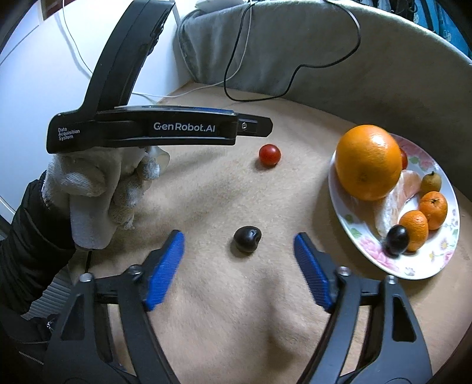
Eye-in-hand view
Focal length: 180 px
Question: Is the breadth of the red tomato at (x=269, y=154) smaller than 3.8 centimeters? (yes/no)
Answer: yes

Question: How far off is the red tomato at (x=269, y=154) from whoever took this picture?
Answer: 19.8 centimeters

Question: Find the depth of the tan cloth at (x=235, y=319).
Answer: 11.9 centimeters

